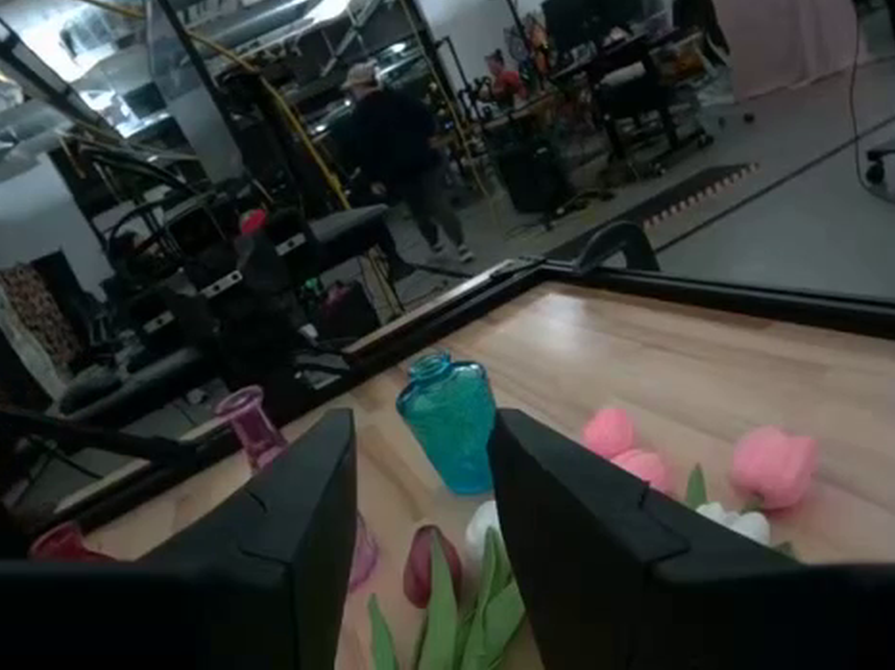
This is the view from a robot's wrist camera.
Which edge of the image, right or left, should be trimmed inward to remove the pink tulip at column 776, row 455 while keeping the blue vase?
Right.
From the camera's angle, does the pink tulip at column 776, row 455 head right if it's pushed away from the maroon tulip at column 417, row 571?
Yes.
